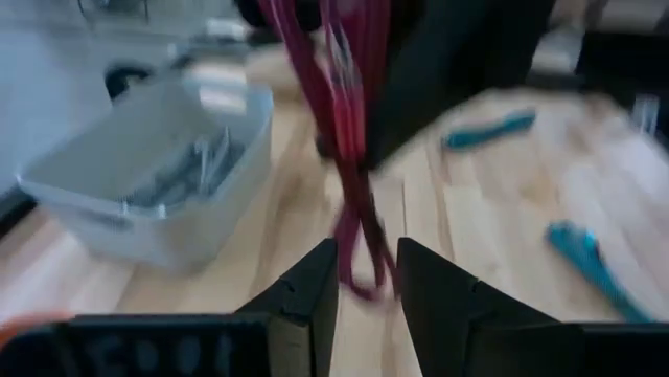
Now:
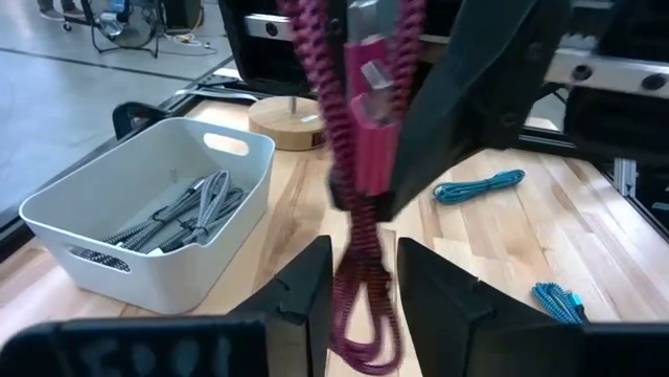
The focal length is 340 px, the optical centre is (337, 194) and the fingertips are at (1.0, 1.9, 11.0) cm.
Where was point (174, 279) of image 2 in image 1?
[181, 239]
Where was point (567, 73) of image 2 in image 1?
out of view
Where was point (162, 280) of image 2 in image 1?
[170, 241]
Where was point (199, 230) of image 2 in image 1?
[203, 189]
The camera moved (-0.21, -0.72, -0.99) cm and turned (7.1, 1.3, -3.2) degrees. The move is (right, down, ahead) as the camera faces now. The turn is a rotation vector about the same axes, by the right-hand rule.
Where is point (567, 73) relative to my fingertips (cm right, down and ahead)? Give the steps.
In image 1: out of view, so can't triangulate
Estimated depth ≈ 12.3 cm
Right of the camera = (x - centre x) × depth / focal length = (567 - 337) × 12.3 / 340 = 8.3 cm
Down from the camera = (y - centre y) × depth / focal length = (73 - 194) × 12.3 / 340 = -4.4 cm
From the fingertips = (right, down, depth) - fingertips = (8.3, -4.4, 12.3) - (1.0, 1.9, 11.0) = (7.3, -6.3, 1.3) cm
Would the fingertips close on that exact spot? no
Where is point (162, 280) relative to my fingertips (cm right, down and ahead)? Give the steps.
In image 1: (170, 241)
Lens distortion: small
Corrected for the turn = (170, 241) rotated by (-7.1, -1.3, 3.2) degrees = (153, 276)
Parallax in x = 153 - 162 = -9 px, too small to triangulate
Estimated depth ≈ 25.4 cm
Right of the camera = (x - centre x) × depth / focal length = (162 - 337) × 25.4 / 340 = -13.1 cm
Down from the camera = (y - centre y) × depth / focal length = (280 - 194) × 25.4 / 340 = 6.4 cm
From the fingertips = (right, down, depth) - fingertips = (-13.1, 6.4, 25.4) - (1.0, 1.9, 11.0) = (-14.1, 4.5, 14.4) cm
Would the fingertips close on that exact spot? no
